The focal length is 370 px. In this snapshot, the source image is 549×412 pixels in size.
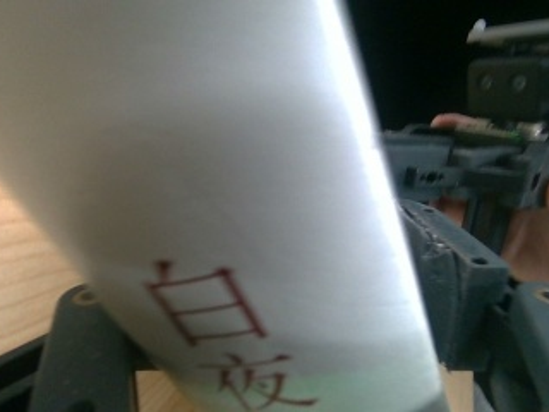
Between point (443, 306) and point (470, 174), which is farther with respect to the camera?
point (470, 174)

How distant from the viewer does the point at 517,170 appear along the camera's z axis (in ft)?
0.525

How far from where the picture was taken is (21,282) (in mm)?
136

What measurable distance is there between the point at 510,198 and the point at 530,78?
0.070 meters

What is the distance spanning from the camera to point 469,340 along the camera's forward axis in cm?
7.9

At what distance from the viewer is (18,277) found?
137 mm

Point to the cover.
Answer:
[218,172]

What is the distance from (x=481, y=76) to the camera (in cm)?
21.2

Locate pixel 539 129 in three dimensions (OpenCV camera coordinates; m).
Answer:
(0.130, -0.038, 0.189)

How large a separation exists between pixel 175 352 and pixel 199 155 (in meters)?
0.033

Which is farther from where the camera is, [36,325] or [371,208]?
[36,325]

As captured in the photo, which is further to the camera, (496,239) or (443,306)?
(496,239)

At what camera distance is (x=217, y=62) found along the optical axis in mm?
46

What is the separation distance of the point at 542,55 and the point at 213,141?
0.206m

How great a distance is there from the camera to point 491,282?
7.3 centimetres

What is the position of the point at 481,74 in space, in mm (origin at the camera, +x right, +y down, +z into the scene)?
(115, -73, 212)

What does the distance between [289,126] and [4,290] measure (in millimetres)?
136

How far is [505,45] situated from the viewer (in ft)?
0.664
